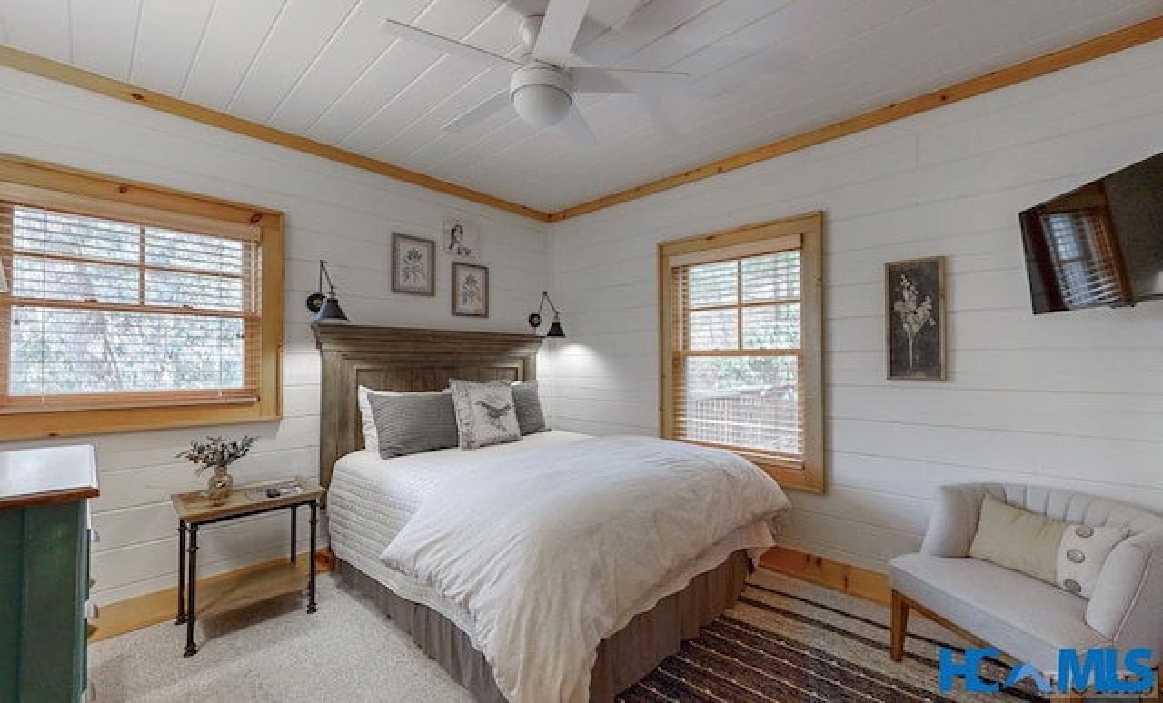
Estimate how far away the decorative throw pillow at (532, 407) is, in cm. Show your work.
Edge pixels: (522, 381), (535, 433)
Actual size ≈ 39.5 cm
Size in pixels = √((535 − 522)² + (433 − 381)²) = 54 px
Focal length ≈ 490 px
Depth = focal length × actual size ÷ size in pixels = 490 × 39.5 ÷ 54 = 358.4 cm
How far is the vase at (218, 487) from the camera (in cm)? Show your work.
Edge pixels: (219, 466), (219, 504)
Actual size ≈ 18.7 cm
Size in pixels = 504 − 466 = 38 px
Depth = focal length × actual size ÷ size in pixels = 490 × 18.7 ÷ 38 = 241.1 cm
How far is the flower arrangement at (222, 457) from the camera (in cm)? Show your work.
Edge pixels: (176, 454), (257, 441)
Actual size ≈ 40.3 cm
Size in pixels = √((257 − 176)² + (454 − 441)²) = 82 px
Depth = focal length × actual size ÷ size in pixels = 490 × 40.3 ÷ 82 = 240.8 cm
